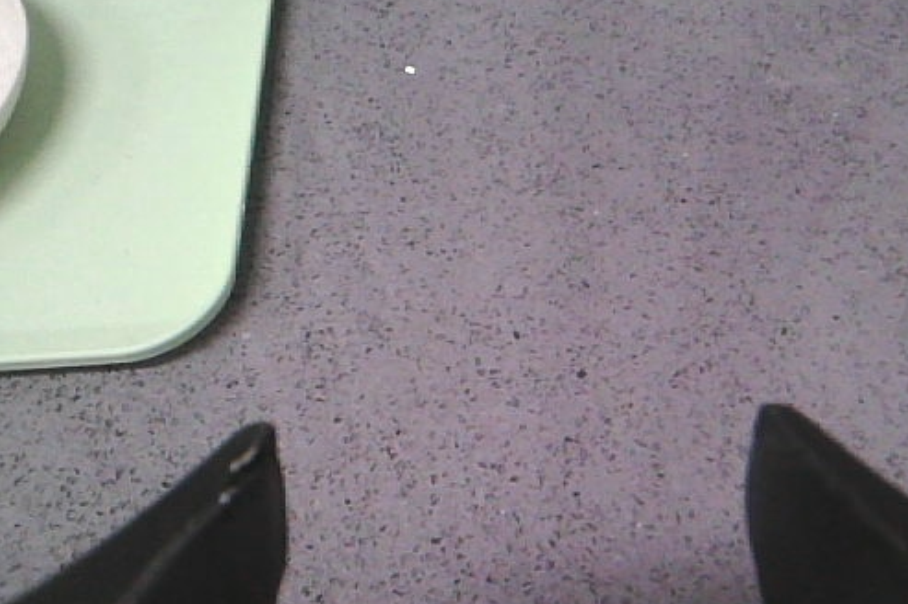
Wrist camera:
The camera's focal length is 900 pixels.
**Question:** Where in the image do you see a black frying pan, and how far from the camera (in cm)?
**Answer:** Not in the image

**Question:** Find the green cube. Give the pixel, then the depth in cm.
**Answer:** Green cube not found

